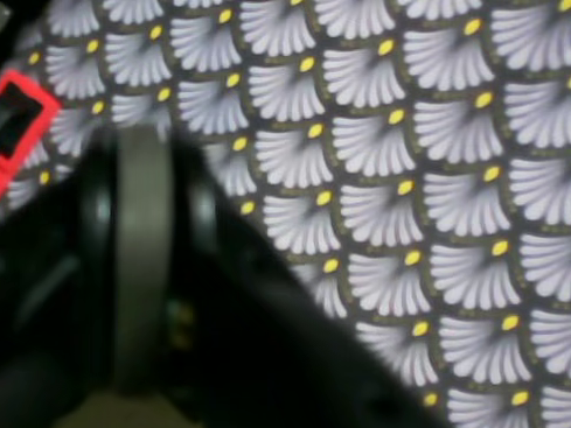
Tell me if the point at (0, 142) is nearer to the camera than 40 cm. yes
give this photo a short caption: gripper over fan-patterned fabric
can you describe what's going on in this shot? a blurry dark gripper reaches in from the lower left over a surface covered in a repeating fan or scallop pattern. the fans are pale with yellow dots on a dark background. part of a red-edged object with a dark middle pokes in at the left edge.
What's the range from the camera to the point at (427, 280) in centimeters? 25.4 cm
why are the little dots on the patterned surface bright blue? they aren't blue, the dots are yellow.
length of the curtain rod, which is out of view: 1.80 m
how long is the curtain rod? 1.80 m
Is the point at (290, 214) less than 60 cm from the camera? yes
